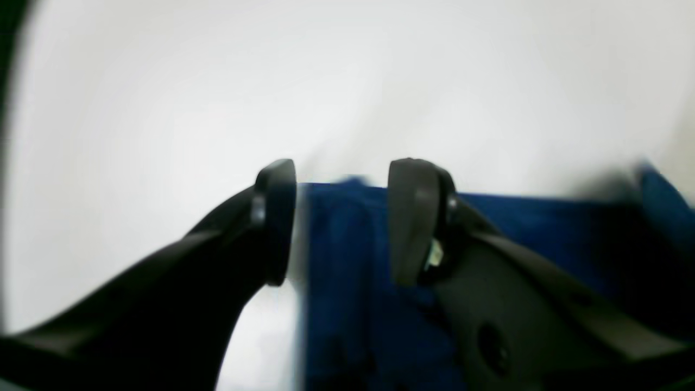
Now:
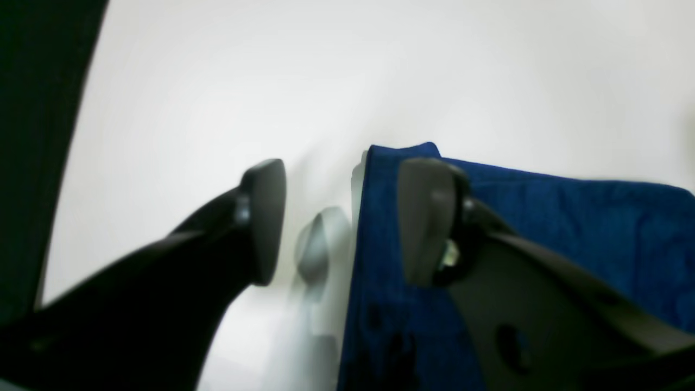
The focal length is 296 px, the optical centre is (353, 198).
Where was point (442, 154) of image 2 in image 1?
[371, 186]
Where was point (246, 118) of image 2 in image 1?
[165, 172]
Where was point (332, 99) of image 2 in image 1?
[254, 142]
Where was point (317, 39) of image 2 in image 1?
[235, 83]
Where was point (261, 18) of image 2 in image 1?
[175, 67]
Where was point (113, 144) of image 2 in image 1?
[27, 214]
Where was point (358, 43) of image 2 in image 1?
[276, 82]
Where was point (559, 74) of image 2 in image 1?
[483, 92]
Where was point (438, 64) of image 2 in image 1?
[360, 95]
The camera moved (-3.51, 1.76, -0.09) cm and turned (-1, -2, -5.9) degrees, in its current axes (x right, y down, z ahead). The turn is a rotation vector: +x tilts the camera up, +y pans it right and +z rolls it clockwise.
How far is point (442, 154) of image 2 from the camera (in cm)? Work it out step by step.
In image 1: (371, 186)
Lens distortion: small
Corrected for the turn = (371, 186) rotated by (1, 2, 5.9) degrees = (383, 183)
Parallax in x = 383 - 442 = -59 px
Pixels from centre = 383 - 353 = 30 px
Depth = (focal length * move right - pixels from centre * move ahead) / parallax = (296 * (-3.51) - 30 * (-0.09)) / (-59) = (-1038.96 - (-2.7)) / (-59) = -1036.26 / (-59) = 17.6 cm
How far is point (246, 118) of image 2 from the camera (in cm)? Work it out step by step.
In image 1: (165, 172)
Lens distortion: small
Corrected for the turn = (165, 172) rotated by (1, 2, 5.9) degrees = (183, 149)
Parallax in x = 183 - 246 = -63 px
Pixels from centre = 183 - 353 = -170 px
Depth = (focal length * move right - pixels from centre * move ahead) / parallax = (296 * (-3.51) - (-170) * (-0.09)) / (-63) = (-1038.96 - 15.3) / (-63) = -1054.26 / (-63) = 16.7 cm
